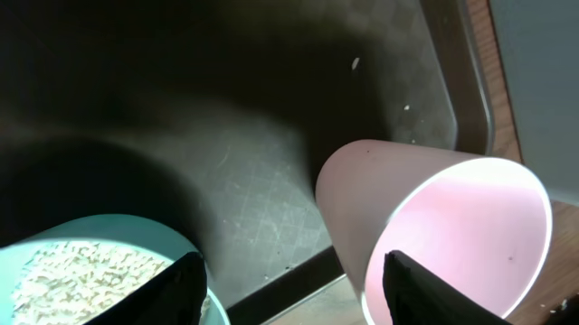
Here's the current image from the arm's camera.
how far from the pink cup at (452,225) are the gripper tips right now Approximately 8.9 cm.
